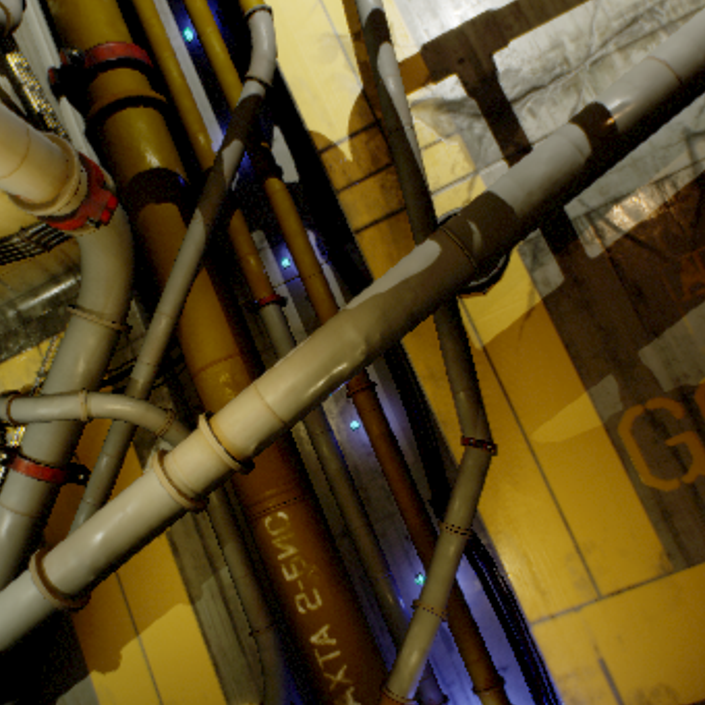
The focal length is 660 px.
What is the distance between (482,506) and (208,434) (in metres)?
2.61

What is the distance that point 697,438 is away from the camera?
592 cm

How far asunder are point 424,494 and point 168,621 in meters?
2.88

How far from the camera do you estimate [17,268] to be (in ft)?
22.6

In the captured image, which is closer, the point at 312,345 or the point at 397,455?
the point at 312,345

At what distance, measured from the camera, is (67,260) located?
702 centimetres

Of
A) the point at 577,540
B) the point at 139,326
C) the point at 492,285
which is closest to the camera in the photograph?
the point at 577,540

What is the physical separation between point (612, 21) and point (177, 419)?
18.4 ft

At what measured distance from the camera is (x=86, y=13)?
735cm

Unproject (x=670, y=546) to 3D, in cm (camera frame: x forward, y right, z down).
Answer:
(582, 274, 170)

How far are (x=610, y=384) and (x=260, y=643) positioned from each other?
158 inches

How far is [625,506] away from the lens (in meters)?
5.93

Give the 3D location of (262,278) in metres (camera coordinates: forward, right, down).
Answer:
(6.88, -0.95, -0.74)

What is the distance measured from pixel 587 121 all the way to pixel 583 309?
5.60 ft

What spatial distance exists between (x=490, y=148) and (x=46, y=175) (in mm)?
4034

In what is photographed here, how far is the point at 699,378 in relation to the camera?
5997mm

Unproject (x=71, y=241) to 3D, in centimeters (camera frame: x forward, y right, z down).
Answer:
(684, -294, -114)

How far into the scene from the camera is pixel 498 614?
6273mm

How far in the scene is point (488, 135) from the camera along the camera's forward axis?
665 centimetres

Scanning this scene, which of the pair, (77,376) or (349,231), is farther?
(349,231)

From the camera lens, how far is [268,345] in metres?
7.18

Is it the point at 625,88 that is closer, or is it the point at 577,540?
the point at 625,88

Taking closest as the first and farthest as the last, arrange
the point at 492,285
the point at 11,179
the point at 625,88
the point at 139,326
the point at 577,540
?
the point at 11,179 → the point at 625,88 → the point at 577,540 → the point at 492,285 → the point at 139,326
